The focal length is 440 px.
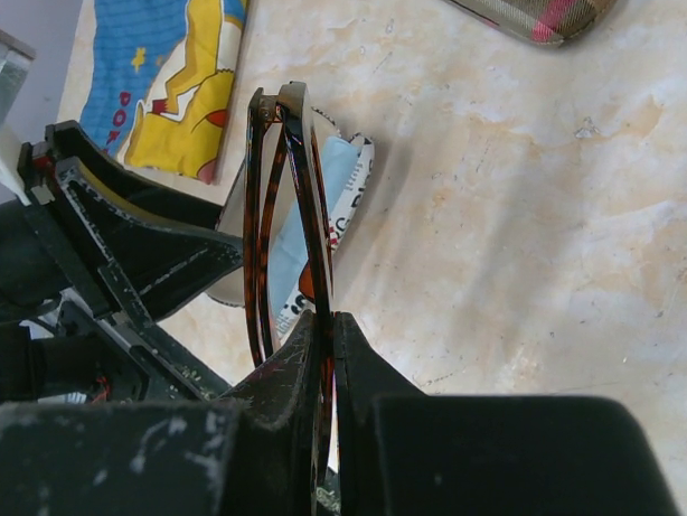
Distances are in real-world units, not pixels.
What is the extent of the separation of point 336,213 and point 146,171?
0.279 m

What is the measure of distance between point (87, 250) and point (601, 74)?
29.0 cm

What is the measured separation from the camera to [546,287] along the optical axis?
243mm

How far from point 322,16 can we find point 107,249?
245 mm

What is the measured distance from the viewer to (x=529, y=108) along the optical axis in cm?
25.2

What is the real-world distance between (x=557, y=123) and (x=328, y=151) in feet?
0.466

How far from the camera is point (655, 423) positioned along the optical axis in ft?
0.692

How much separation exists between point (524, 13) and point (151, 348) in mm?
434

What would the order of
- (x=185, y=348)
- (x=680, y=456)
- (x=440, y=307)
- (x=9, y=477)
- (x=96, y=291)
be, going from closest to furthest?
(x=9, y=477) → (x=680, y=456) → (x=96, y=291) → (x=440, y=307) → (x=185, y=348)

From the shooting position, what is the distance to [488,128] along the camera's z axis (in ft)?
0.871

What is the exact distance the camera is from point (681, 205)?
21.0cm

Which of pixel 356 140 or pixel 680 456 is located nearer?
pixel 680 456

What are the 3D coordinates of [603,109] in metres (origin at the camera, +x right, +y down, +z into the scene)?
(0.138, -0.079, 0.231)

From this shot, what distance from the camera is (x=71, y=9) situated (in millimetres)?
604

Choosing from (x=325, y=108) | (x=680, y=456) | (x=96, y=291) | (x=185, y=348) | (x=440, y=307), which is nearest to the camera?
(x=680, y=456)

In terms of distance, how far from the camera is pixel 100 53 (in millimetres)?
499

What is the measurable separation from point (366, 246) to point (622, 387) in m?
0.171

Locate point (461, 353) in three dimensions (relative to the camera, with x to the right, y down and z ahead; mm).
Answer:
(72, 58, 267)

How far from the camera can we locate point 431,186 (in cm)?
28.5

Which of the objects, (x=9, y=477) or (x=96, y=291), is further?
(x=96, y=291)

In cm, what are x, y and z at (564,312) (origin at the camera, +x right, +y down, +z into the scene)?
(12.0, 3.0, 23.6)

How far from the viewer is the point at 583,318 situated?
0.758 ft
